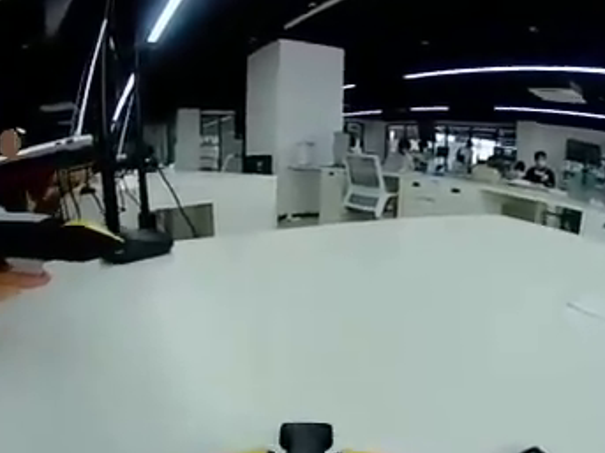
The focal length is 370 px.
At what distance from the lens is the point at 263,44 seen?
207.38 inches

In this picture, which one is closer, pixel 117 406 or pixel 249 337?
pixel 117 406

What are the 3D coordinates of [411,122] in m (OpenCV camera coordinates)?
(1.706, -1.707, 5.604)

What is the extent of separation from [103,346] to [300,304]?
0.550ft

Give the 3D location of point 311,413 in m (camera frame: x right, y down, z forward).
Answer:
(0.004, 0.094, 0.170)

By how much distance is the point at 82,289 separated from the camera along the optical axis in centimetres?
35.1

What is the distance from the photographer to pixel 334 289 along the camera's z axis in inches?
13.78

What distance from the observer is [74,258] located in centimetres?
24.1

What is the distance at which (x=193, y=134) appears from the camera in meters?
5.42

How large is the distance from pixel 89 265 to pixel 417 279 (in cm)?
41.4

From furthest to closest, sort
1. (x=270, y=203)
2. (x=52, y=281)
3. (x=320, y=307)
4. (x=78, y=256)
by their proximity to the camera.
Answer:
(x=270, y=203) > (x=52, y=281) > (x=320, y=307) > (x=78, y=256)

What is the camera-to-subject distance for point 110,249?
24.9cm

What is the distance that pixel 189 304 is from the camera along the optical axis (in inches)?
12.38

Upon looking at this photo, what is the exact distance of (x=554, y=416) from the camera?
0.493 ft

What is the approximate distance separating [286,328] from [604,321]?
0.31 m

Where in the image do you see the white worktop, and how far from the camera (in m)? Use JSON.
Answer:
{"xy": [452, 332], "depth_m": 0.259}

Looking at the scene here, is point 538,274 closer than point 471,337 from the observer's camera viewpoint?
No

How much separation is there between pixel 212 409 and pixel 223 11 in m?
4.89
